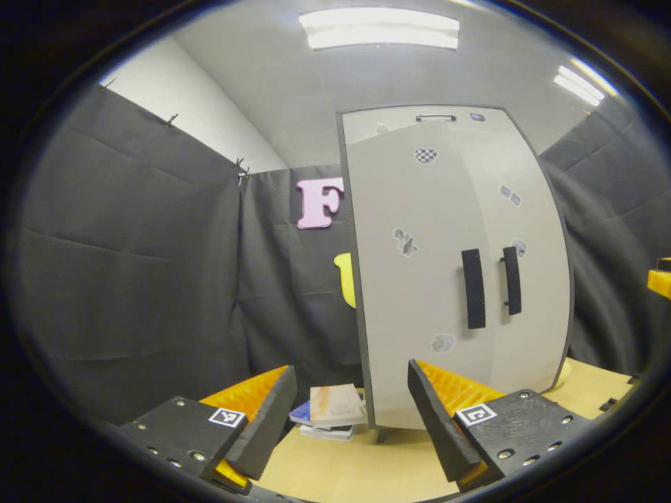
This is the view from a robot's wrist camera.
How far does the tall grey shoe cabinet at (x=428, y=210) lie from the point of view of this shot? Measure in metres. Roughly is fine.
0.40 meters
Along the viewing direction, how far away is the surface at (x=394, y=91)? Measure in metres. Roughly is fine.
1.71 meters
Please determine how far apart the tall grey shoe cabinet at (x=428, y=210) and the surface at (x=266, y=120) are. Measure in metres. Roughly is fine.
2.62 meters
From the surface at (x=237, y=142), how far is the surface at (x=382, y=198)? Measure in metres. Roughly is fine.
2.02 meters
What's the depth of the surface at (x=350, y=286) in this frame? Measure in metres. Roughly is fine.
1.10 meters
